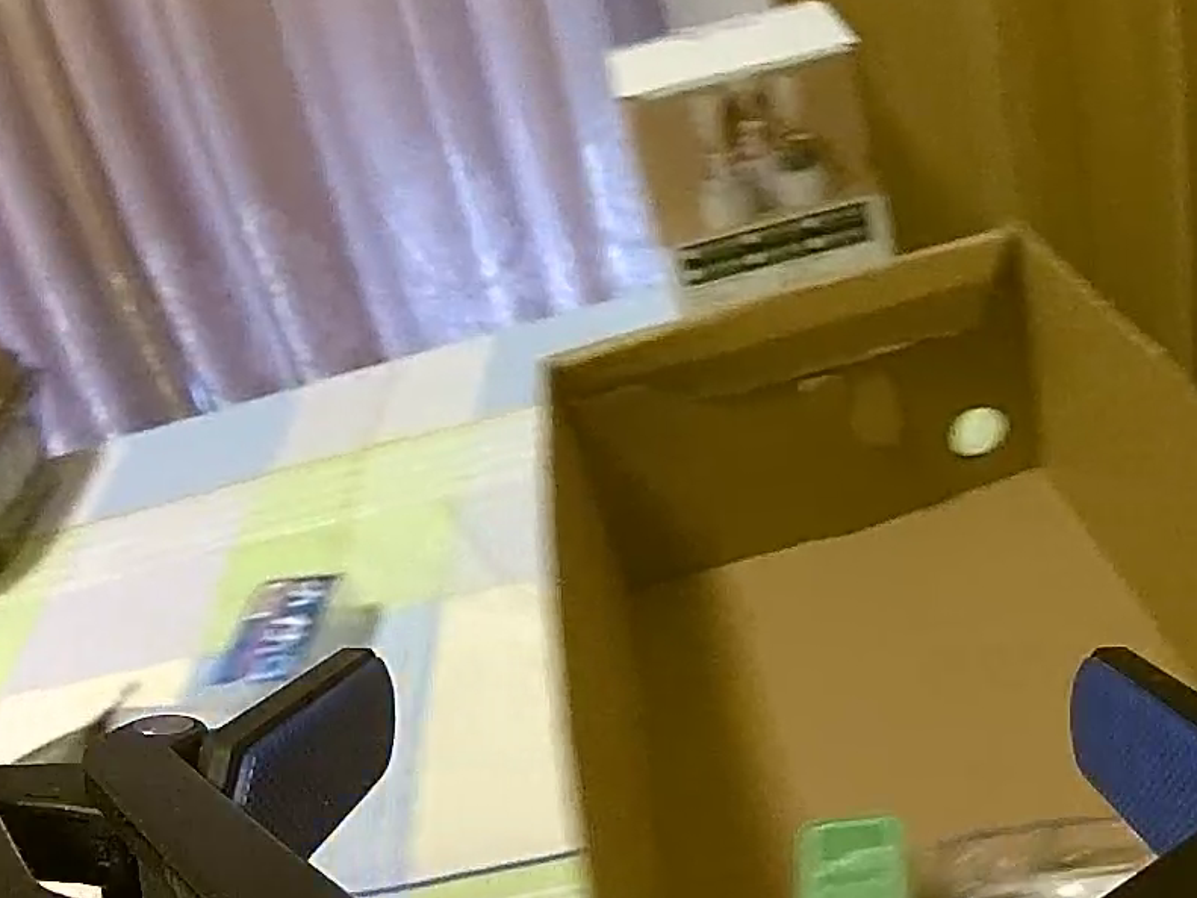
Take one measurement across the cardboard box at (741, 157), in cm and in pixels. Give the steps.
True size ≈ 12.2 cm
Edge pixels: (645, 182), (864, 126)
Size in pixels = √((864 - 645)² + (182 - 126)²) = 226 px
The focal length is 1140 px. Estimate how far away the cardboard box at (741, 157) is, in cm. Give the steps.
Distance from the camera = focal length × true size / size in pixels = 1140 × 12.2 / 226 = 61.5 cm
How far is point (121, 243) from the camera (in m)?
1.483
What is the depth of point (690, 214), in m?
0.610
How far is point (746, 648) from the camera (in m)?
0.475
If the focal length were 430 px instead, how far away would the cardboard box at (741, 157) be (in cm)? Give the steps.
Distance from the camera = focal length × true size / size in pixels = 430 × 12.2 / 226 = 23.2 cm
